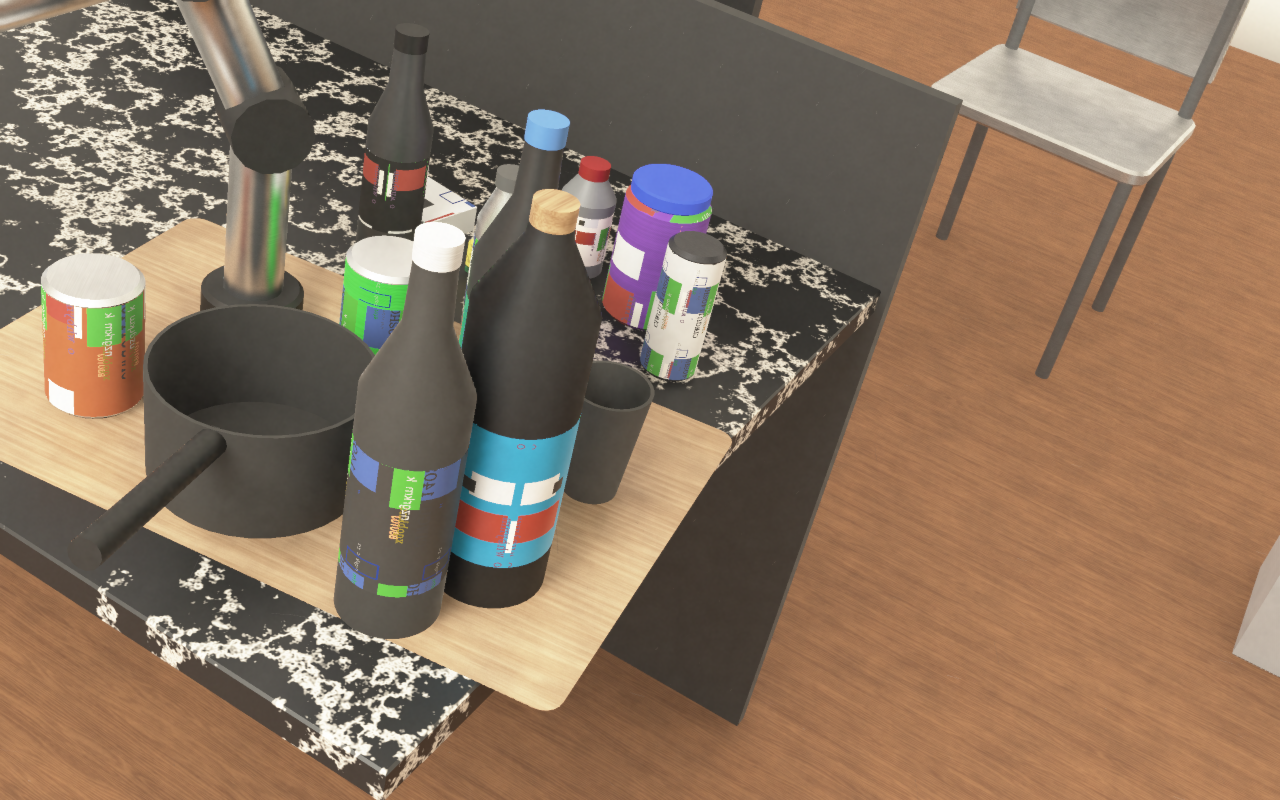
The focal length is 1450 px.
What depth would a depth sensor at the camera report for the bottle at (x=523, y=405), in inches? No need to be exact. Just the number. 37
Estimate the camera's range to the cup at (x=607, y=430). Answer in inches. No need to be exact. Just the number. 44
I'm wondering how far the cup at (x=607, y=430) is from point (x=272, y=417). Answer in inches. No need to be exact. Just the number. 11
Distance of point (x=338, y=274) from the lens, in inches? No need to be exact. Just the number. 54
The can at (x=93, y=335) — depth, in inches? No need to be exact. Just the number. 43
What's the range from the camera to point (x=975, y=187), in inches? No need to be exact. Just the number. 140
